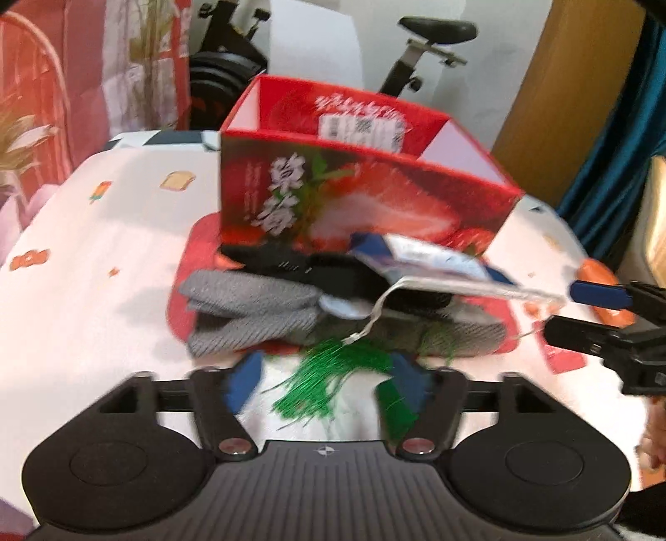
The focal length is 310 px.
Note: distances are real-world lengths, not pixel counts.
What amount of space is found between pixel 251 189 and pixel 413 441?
0.251 m

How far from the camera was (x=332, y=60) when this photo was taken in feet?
2.599

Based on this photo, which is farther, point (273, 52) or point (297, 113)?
point (273, 52)

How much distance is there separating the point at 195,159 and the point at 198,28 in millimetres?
643

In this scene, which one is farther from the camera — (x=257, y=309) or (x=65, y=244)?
(x=65, y=244)

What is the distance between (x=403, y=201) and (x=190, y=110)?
886mm

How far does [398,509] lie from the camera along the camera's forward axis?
4.0 centimetres

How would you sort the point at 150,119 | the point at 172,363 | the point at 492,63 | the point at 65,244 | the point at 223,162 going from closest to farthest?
the point at 172,363 < the point at 223,162 < the point at 65,244 < the point at 150,119 < the point at 492,63

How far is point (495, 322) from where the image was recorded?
10.22 inches

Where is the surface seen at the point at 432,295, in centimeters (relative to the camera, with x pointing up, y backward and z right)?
(-1.0, -21.5, 7.5)

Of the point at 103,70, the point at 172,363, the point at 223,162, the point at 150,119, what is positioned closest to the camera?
the point at 172,363

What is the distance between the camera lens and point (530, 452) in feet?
0.158

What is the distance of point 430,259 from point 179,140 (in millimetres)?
454

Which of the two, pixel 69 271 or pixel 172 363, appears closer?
pixel 172 363

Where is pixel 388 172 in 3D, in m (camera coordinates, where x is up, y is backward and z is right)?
(0.094, -0.257, 0.053)

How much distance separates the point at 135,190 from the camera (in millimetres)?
345

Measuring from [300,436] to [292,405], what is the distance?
2.5 centimetres

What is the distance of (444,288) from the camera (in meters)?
0.177

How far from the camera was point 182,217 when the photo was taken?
330 mm

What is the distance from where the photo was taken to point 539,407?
2.66 inches

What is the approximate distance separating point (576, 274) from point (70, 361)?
2.388 feet

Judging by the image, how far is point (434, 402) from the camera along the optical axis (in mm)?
78

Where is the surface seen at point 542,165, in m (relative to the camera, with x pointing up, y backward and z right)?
(0.334, -0.699, 0.625)
